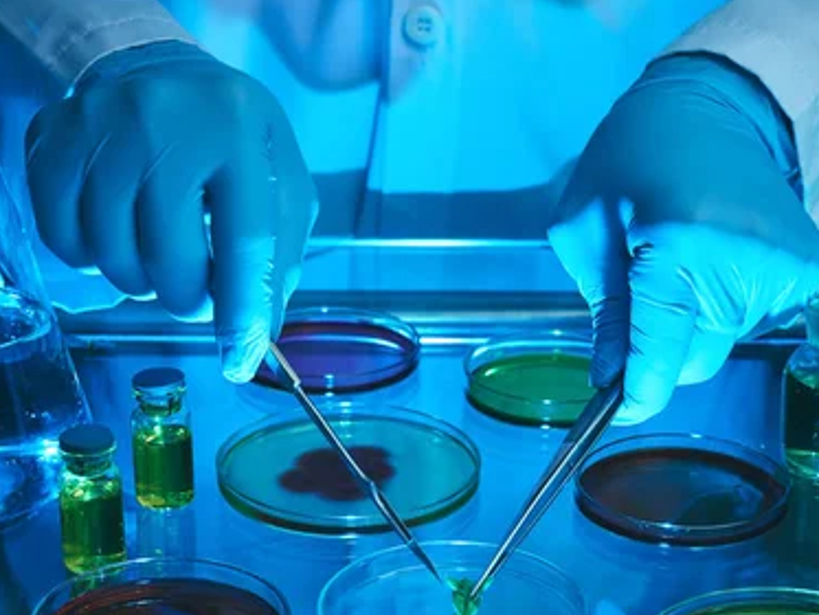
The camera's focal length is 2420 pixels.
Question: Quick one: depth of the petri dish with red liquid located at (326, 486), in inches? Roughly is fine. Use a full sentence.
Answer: Measured from the camera, the petri dish with red liquid located at (326, 486) is 34 inches away.

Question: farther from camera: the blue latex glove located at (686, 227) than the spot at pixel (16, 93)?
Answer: no

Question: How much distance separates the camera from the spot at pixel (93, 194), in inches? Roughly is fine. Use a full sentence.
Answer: From the viewpoint of this photo, the spot at pixel (93, 194) is 35 inches away.

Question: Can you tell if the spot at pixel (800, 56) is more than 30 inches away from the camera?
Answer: yes

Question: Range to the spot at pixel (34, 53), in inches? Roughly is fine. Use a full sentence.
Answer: Judging by eye, the spot at pixel (34, 53) is 39 inches from the camera.

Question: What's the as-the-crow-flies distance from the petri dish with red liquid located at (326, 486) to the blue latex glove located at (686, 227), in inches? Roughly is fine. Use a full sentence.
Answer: A string stretched from the petri dish with red liquid located at (326, 486) to the blue latex glove located at (686, 227) would measure 6 inches.

